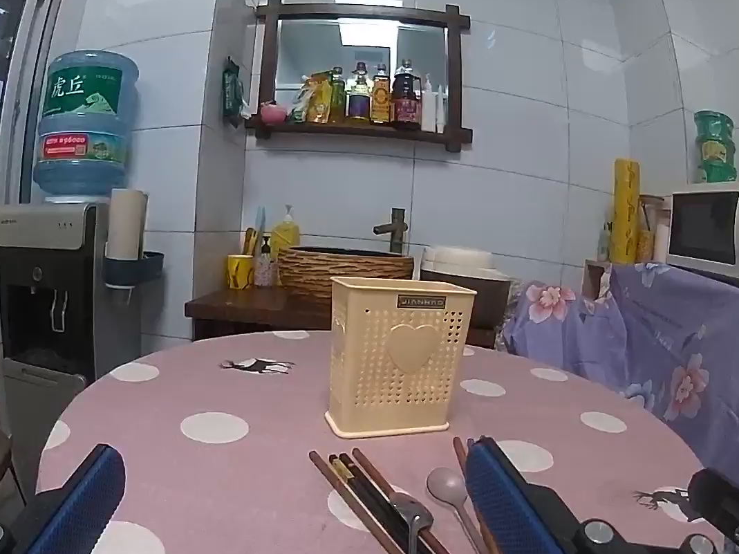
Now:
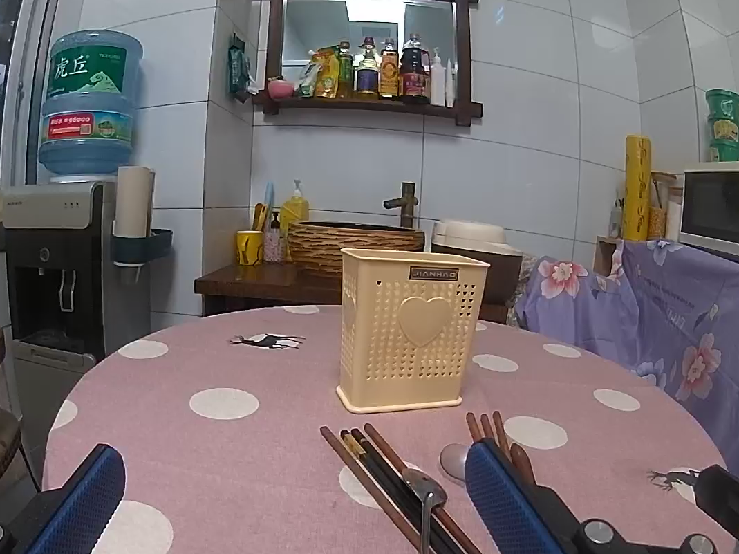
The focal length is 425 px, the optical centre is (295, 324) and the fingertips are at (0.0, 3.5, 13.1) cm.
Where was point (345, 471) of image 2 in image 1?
[333, 495]
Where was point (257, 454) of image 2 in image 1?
[247, 478]
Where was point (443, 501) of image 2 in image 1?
[429, 524]
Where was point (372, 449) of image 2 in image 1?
[360, 474]
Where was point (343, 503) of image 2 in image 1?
[332, 526]
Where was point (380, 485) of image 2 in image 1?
[368, 509]
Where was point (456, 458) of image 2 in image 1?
[443, 481]
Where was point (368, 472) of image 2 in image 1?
[356, 495]
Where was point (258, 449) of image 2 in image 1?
[249, 473]
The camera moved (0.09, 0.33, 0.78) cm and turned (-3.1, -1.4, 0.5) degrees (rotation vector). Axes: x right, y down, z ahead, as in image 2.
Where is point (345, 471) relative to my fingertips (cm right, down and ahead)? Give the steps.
In image 1: (333, 495)
Lens distortion: small
Without the rotation = (333, 495) rotated by (3.1, 1.4, -0.5) degrees = (344, 469)
Parallax in y = 469 − 471 = -2 px, too small to triangulate
Depth by eye ≈ 31.9 cm
Right of the camera ≈ 4.0 cm
Down from the camera ≈ 11.6 cm
From the fingertips = (right, down, depth) − fingertips = (4.0, 11.6, 31.9) − (0.0, 3.5, 13.1) = (4.0, 8.1, 18.8) cm
Would the fingertips close on that exact spot? no
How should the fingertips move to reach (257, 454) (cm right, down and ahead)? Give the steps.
In image 1: (247, 478)
Lens distortion: small
Without the rotation = (247, 478) rotated by (3.1, 1.4, -0.5) degrees = (259, 452)
Parallax in x = 259 − 257 = 2 px, too small to triangulate
Depth by eye ≈ 33.9 cm
Right of the camera ≈ -3.1 cm
Down from the camera ≈ 10.8 cm
From the fingertips = (right, down, depth) − fingertips = (-3.1, 10.8, 33.9) − (0.0, 3.5, 13.1) = (-3.1, 7.3, 20.8) cm
Would the fingertips close on that exact spot? no
